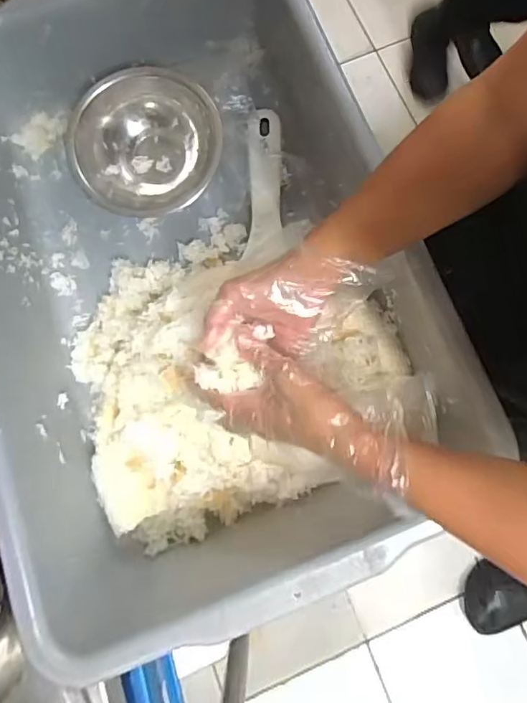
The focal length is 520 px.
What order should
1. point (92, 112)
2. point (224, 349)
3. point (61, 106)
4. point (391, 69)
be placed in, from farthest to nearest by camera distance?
point (391, 69)
point (61, 106)
point (92, 112)
point (224, 349)

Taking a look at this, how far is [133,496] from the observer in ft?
1.937

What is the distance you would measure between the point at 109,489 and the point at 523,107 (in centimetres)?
51.4

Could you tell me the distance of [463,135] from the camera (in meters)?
0.335

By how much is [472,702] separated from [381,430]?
3.750 feet

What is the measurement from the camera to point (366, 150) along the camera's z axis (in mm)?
503

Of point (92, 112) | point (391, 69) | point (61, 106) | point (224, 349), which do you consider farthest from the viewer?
point (391, 69)

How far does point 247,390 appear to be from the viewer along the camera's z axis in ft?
1.500

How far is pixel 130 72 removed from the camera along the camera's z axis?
0.545 m

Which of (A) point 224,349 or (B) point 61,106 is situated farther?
(B) point 61,106

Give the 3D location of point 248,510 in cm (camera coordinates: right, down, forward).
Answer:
(-1.5, 15.0, 62.2)

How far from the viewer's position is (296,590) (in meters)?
0.472

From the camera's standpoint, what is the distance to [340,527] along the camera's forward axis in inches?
19.90

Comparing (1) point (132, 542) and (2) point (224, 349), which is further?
(1) point (132, 542)

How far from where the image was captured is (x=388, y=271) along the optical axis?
41.9cm

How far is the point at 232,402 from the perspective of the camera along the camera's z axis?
0.459 m

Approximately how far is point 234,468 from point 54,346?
24.0cm

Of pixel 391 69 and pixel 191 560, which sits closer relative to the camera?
pixel 191 560

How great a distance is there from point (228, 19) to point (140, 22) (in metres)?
0.115

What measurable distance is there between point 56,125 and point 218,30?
0.246 metres

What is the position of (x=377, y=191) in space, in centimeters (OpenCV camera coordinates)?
(8.7, -12.4, 37.8)

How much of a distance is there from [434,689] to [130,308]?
1.096m

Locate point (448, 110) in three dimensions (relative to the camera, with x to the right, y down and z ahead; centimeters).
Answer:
(13.1, -17.1, 33.4)
